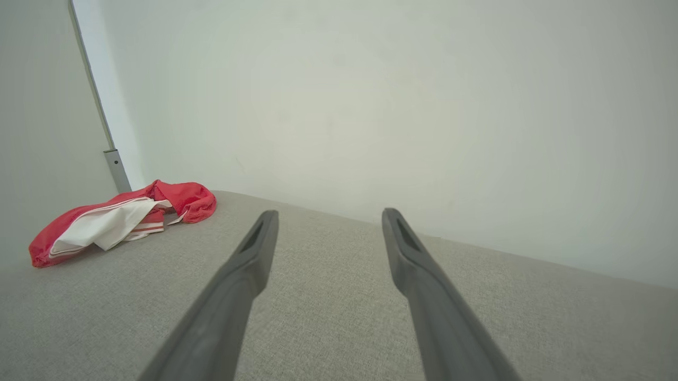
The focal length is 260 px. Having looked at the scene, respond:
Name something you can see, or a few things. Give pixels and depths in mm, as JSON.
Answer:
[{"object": "garment", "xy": [117, 219], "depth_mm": 362}]

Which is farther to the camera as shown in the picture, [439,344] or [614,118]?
[614,118]

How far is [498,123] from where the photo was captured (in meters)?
0.439

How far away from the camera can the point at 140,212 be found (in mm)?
380

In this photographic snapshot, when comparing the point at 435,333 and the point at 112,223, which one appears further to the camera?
the point at 112,223

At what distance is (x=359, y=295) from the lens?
0.268 metres

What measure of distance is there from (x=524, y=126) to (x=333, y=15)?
403mm

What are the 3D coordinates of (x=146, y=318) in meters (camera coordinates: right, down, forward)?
(-0.191, 0.106, 0.249)

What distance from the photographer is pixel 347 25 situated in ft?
1.612

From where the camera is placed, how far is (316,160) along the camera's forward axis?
626 millimetres

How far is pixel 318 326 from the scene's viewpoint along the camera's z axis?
233 mm

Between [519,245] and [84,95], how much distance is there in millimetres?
1303

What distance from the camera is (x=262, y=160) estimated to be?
701 millimetres

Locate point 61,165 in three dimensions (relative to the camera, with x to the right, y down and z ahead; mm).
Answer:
(-901, -144, 797)

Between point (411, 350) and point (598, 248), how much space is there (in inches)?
17.69

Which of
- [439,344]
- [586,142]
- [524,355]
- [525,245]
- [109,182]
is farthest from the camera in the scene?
[109,182]

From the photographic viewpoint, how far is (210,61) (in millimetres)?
666

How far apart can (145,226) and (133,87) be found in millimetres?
746
